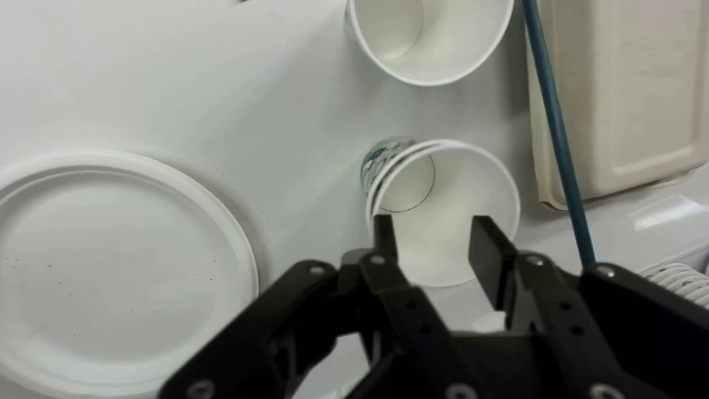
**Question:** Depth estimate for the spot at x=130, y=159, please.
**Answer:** 29.6 centimetres.

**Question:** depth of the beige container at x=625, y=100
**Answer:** 28.8 centimetres.

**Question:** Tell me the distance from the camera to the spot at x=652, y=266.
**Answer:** 45.5 centimetres.

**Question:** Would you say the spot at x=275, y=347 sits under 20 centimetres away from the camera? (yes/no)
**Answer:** Yes.

